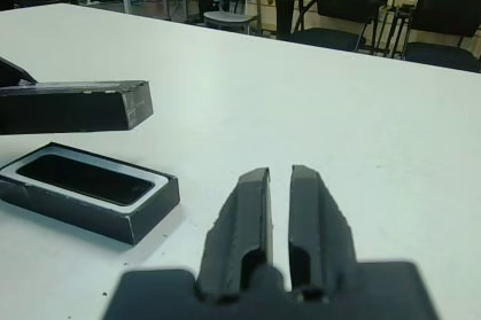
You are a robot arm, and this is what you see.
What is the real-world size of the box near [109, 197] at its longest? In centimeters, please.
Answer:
I'd guess 11.0 cm.
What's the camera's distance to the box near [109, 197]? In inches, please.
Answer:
It's roughly 8.3 in from the lens.
